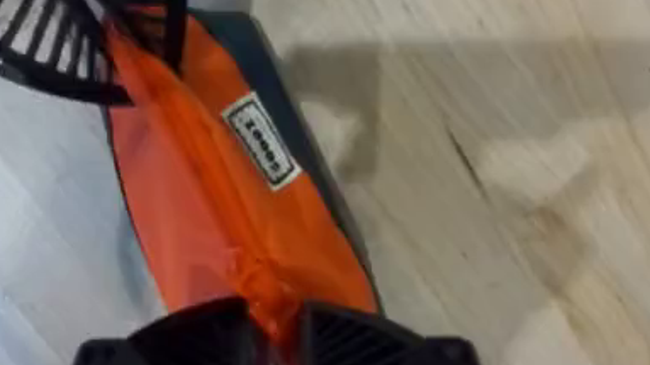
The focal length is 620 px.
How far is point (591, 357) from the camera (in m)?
0.30
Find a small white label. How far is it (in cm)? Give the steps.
Position in the image: (246, 116)
Edges: (237, 103), (290, 182)
Span in the image = √((290 - 237)² + (182 - 103)²) = 95 px
True span ≈ 3.7 cm
Distance from the camera = focal length × true span / span in the image = 620 × 3.7 / 95 = 24.1 cm
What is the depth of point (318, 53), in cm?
27.4
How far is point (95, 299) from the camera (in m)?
0.32
